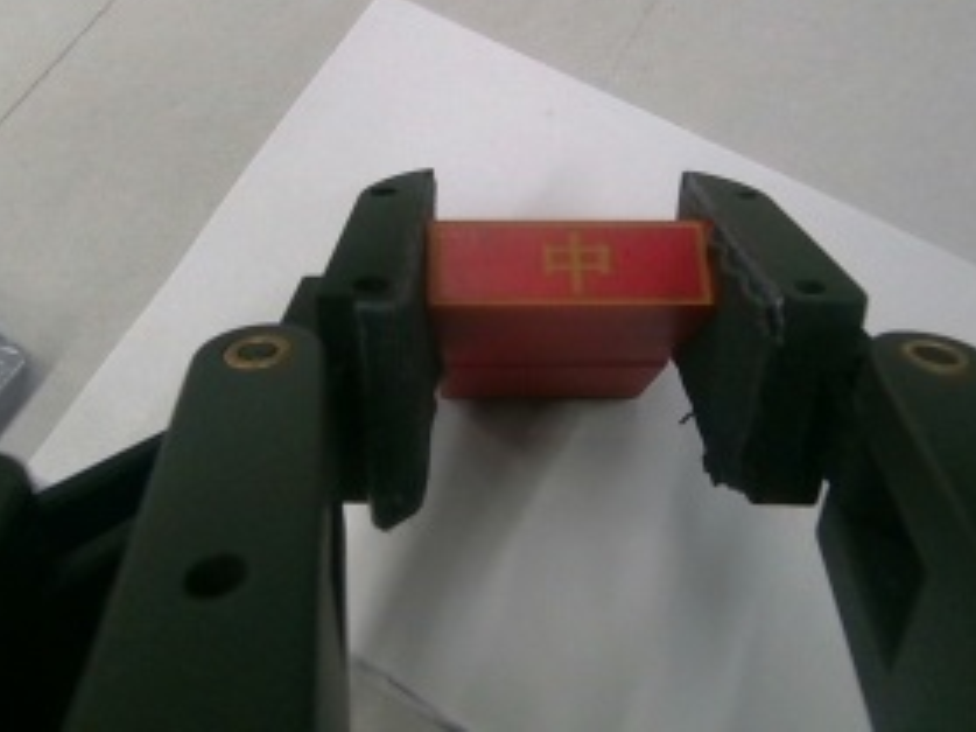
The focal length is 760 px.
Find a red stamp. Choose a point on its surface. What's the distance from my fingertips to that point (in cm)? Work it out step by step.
Where the fingertips would meet: at (537, 279), depth: about 10.8 cm
Red stamp: at (568, 309), depth: about 9.3 cm
Ahead = object depth - fingertip depth = 9.3 - 10.8 = -1.5 cm
Right of the fingertips: about 0.3 cm
Down from the fingertips: about 0.4 cm
Distance = sqrt(ahead^2 + right^2 + down^2) = sqrt((-1.5)^2 + 0.3^2 + 0.4^2) = 1.6 cm
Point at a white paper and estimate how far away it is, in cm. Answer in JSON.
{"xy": [967, 320], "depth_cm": 13.2}
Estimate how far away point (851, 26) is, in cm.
15.3
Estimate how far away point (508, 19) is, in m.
0.149
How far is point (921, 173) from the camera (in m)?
0.142
